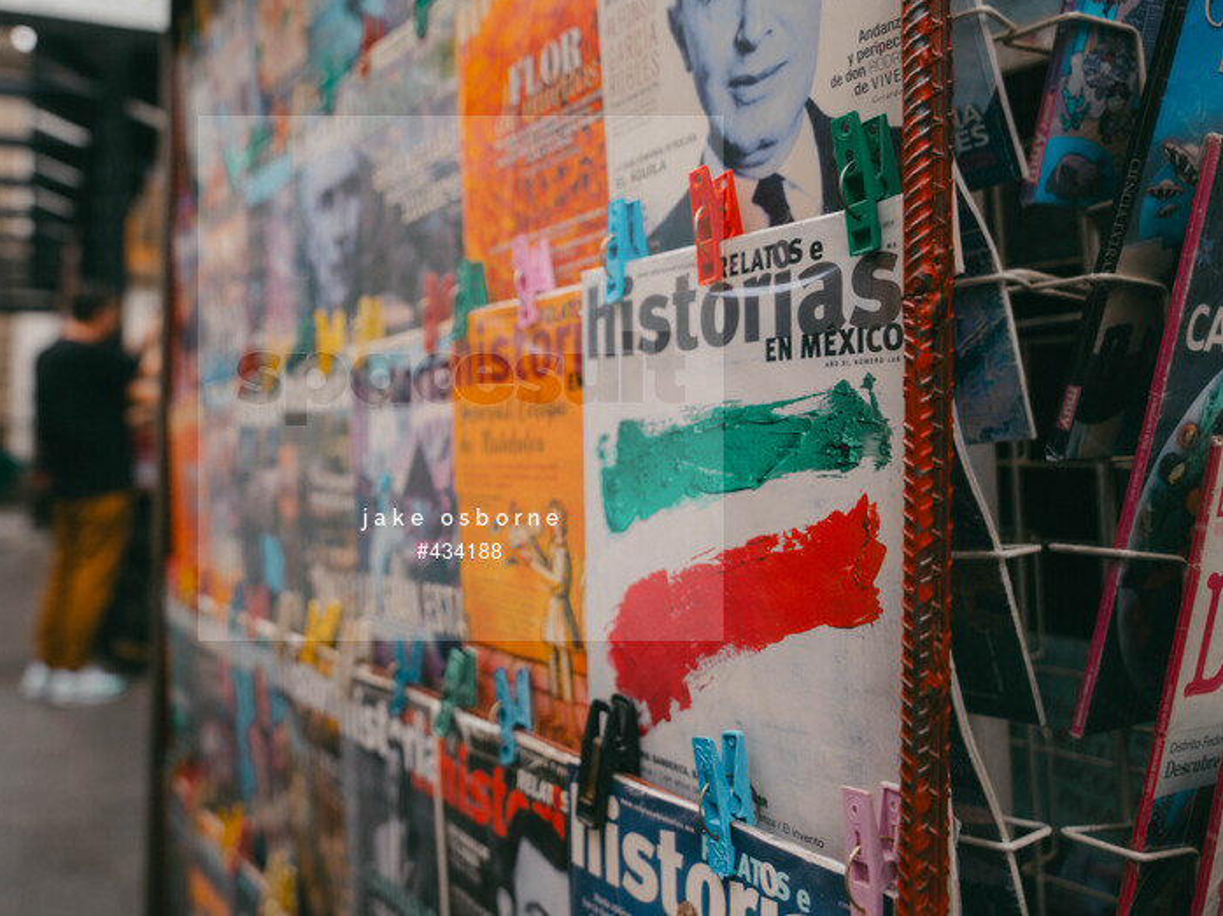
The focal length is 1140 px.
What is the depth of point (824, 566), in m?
0.504
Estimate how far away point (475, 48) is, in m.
0.762
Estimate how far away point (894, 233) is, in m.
0.473
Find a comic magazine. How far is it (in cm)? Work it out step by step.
Location: (752, 510)
Endpoints: (747, 237), (768, 831)
Apparent size = sqrt((768 - 747)**2 + (831 - 237)**2) = 594 px
Real size ~ 28.0 cm
Distance from the camera = focal length * real size / apparent size = 1140 * 28.0 / 594 = 53.7 cm
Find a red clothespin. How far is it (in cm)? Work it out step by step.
Location: (712, 221)
Endpoints: (712, 172), (712, 284)
Apparent size = 284 - 172 = 112 px
Real size ~ 5.5 cm
Distance from the camera = focal length * real size / apparent size = 1140 * 5.5 / 112 = 56.0 cm
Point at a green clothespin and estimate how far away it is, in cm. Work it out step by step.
Location: (864, 176)
Endpoints: (855, 112), (866, 254)
Apparent size = sqrt((866 - 855)**2 + (254 - 112)**2) = 142 px
Real size ~ 6.0 cm
Distance from the camera = focal length * real size / apparent size = 1140 * 6.0 / 142 = 48.2 cm
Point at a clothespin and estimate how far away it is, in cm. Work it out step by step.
Location: (722, 797)
Endpoints: (722, 876), (726, 729)
Apparent size = sqrt((726 - 722)**2 + (876 - 729)**2) = 147 px
Real size ~ 7.1 cm
Distance from the camera = focal length * real size / apparent size = 1140 * 7.1 / 147 = 55.1 cm
